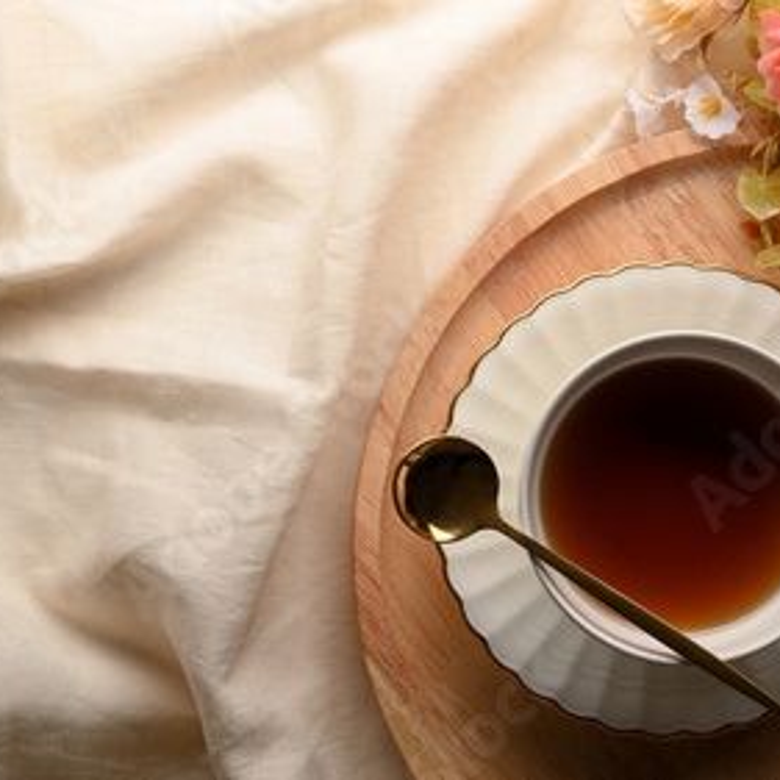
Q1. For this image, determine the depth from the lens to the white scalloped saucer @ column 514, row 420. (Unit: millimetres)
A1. ~572 millimeters.

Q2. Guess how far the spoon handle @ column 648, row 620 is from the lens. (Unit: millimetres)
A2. ~533 millimeters.

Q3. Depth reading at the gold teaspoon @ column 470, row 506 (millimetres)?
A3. ~552 millimeters.

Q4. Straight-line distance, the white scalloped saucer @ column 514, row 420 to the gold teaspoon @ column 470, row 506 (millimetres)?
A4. ~36 millimeters.

